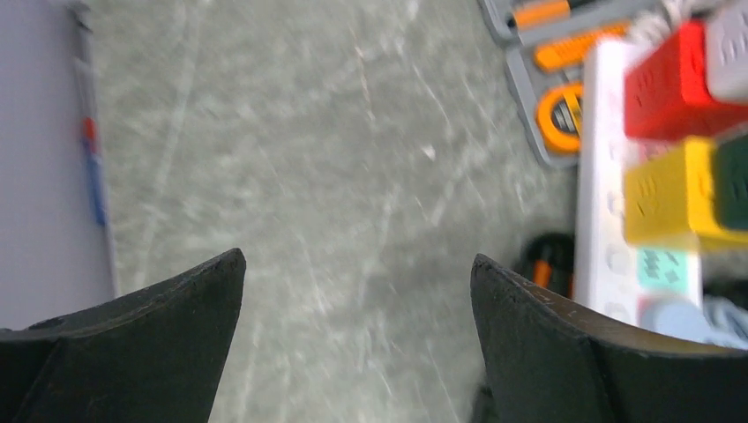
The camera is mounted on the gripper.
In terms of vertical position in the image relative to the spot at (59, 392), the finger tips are further up.
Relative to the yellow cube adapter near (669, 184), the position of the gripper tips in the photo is lower.
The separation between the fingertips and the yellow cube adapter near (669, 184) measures 21.6 centimetres.
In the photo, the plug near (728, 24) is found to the right of the gripper.
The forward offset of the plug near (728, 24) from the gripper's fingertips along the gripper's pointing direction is 14.5 centimetres.
